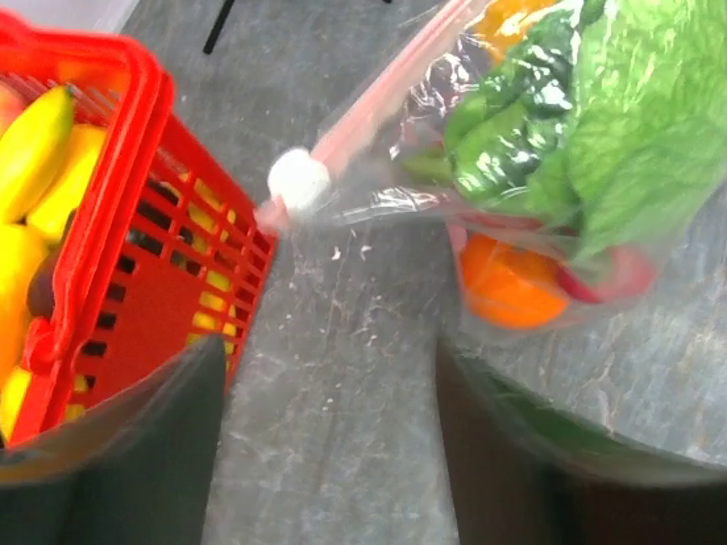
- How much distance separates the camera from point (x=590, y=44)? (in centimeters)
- about 17 cm
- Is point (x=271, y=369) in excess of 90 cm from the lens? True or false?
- false
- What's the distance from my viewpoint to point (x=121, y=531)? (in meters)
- about 0.07 m
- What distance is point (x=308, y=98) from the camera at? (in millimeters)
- about 511 mm
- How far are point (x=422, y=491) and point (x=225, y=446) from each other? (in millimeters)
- about 164 mm
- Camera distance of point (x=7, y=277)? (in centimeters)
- about 30 cm
